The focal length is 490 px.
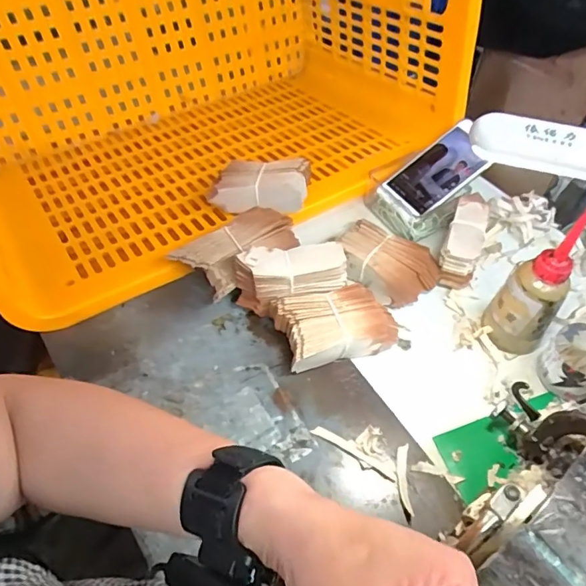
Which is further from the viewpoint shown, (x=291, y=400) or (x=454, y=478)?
(x=291, y=400)

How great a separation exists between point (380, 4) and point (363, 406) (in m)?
0.567

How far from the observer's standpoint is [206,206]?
626 millimetres

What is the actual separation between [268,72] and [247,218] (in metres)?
0.455

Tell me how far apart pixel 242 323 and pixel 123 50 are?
1.617ft

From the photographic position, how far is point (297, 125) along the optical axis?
2.545 feet

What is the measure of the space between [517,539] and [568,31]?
150.3 centimetres

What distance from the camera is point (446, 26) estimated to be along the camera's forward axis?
24.46 inches

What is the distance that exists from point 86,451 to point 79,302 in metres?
0.283

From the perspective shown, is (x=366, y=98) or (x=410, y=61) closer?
(x=410, y=61)

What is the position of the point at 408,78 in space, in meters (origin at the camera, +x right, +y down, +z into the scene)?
(0.170, -0.312, 0.723)

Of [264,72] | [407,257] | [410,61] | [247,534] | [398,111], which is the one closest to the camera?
[247,534]

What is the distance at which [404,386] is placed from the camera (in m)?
0.493

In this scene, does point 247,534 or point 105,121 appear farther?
point 105,121

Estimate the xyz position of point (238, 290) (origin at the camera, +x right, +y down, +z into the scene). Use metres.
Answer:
(-0.057, -0.001, 0.529)

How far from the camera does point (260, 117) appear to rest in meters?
0.808

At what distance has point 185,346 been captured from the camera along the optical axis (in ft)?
1.696

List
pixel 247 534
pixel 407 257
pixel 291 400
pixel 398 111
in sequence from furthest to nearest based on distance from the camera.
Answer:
1. pixel 398 111
2. pixel 407 257
3. pixel 291 400
4. pixel 247 534

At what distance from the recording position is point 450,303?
550mm

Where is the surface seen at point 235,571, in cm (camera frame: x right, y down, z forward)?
(-2.9, 14.3, 24.4)

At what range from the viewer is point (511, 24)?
5.037ft

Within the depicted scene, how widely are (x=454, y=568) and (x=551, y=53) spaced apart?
161.7 cm

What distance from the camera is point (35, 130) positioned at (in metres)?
0.754
